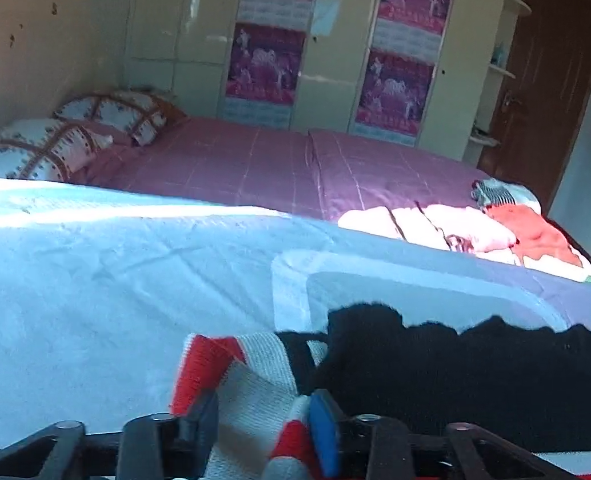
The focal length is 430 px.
Prompt: How far does the spot at pixel 590,194 lie from the point of view of this shot?
Response: 290.6 centimeters

Prompt: So how far away from us is the spot at pixel 246,290 in this picture?
Response: 25.2 centimeters

Prompt: The spot at pixel 590,291 is less than 70 centimeters from camera, true? (Y/N)
Response: Y

Prompt: Which is closer to where the photo was taken from, the spot at pixel 139,186 or the spot at pixel 135,250?
Response: the spot at pixel 135,250

